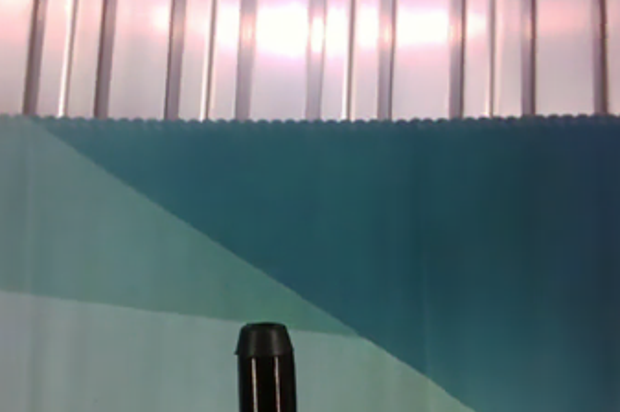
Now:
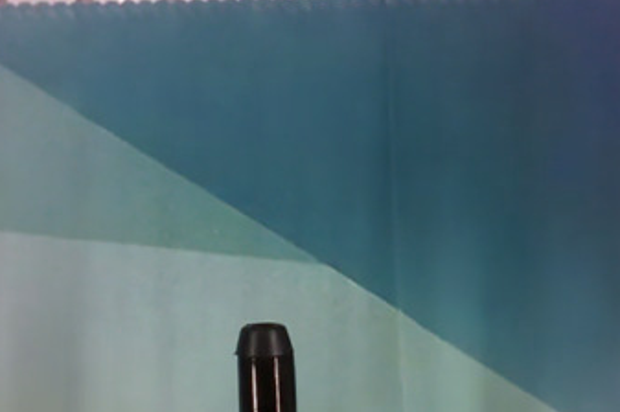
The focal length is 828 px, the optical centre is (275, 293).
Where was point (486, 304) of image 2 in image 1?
[503, 376]
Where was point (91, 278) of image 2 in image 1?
[164, 344]
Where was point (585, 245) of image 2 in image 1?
[586, 329]
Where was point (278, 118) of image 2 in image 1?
[327, 216]
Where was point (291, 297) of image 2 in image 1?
[335, 364]
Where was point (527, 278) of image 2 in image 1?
[537, 355]
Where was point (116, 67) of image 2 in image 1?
[194, 170]
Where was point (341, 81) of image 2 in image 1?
[380, 188]
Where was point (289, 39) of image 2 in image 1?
[338, 153]
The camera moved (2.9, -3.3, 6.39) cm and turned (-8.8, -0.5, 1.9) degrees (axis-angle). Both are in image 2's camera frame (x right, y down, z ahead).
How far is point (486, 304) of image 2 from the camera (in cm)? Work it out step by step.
Same point in image 1: (503, 376)
Lens distortion: small
With the camera's turn undone = (503, 376) rotated by (8.8, 0.5, -1.9) degrees = (511, 241)
Parallax in y = 241 - 304 = -63 px
Pixels from centre = 241 - 293 = -52 px
Depth = (focal length * move down - pixels from centre * move ahead) / parallax = (828 * (-3.3) - (-52) * 6.39) / (-63) = (-2732.4 - (-332.28)) / (-63) = -2400.12 / (-63) = 38.1 cm
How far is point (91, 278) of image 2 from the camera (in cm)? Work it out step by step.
Same point in image 1: (164, 344)
Lens distortion: small
With the camera's turn undone = (164, 344) rotated by (8.8, 0.5, -1.9) degrees = (171, 220)
Parallax in x = 171 - 91 = 80 px
Pixels from centre = 171 - 275 = -104 px
Depth = (focal length * move right - pixels from centre * move ahead) / parallax = (828 * 2.9 - (-104) * 6.39) / 80 = (2401.2 - (-664.56)) / 80 = 3065.76 / 80 = 38.3 cm
